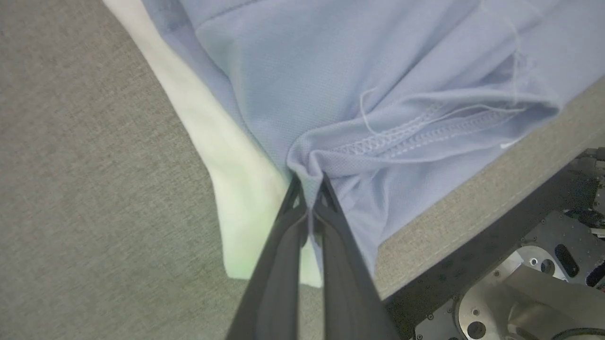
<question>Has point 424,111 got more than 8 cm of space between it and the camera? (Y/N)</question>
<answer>Y</answer>
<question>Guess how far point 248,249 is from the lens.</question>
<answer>11.3 cm</answer>
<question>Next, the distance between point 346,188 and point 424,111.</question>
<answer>5.3 cm</answer>
